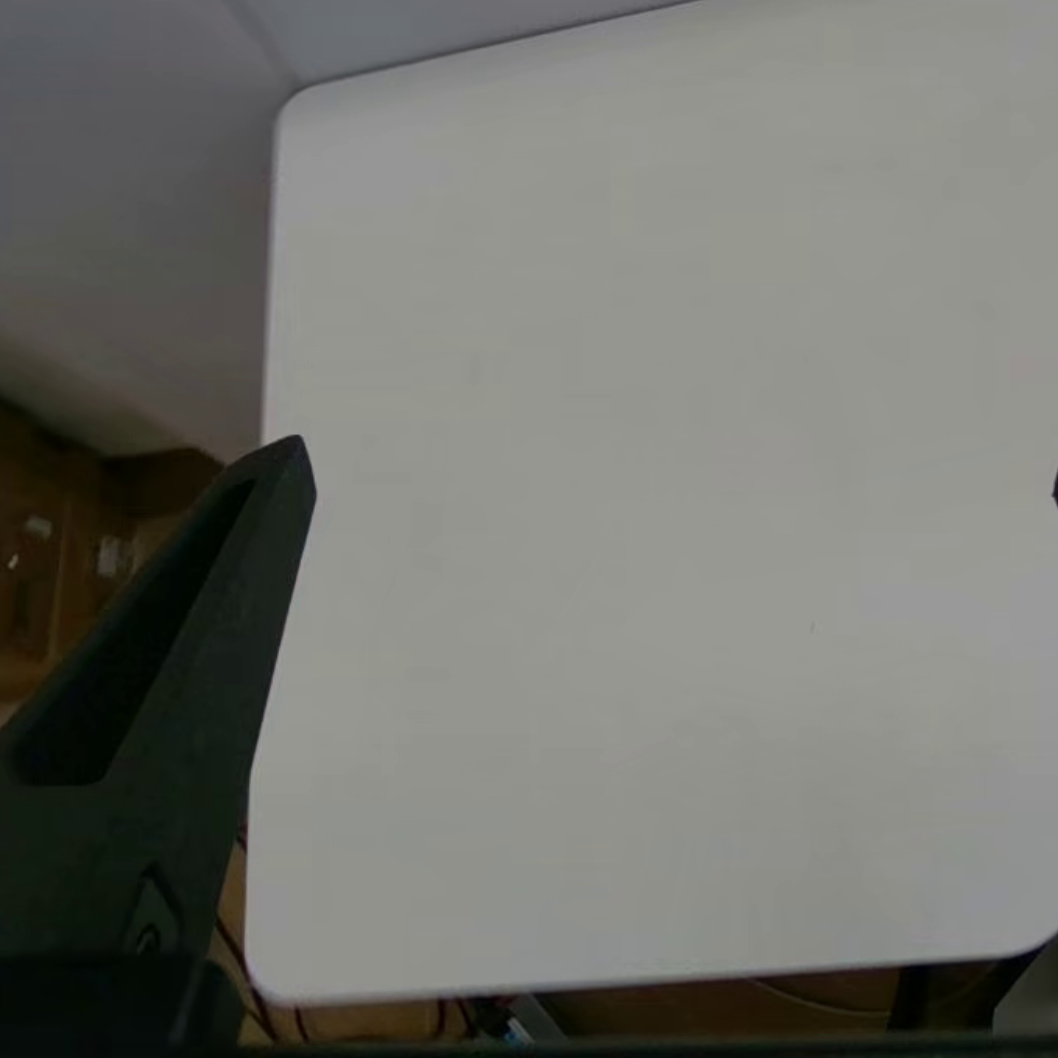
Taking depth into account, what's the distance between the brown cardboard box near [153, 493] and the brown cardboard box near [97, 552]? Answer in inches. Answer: 5.2 inches
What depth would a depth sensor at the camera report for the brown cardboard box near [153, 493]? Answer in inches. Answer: 58.9 inches
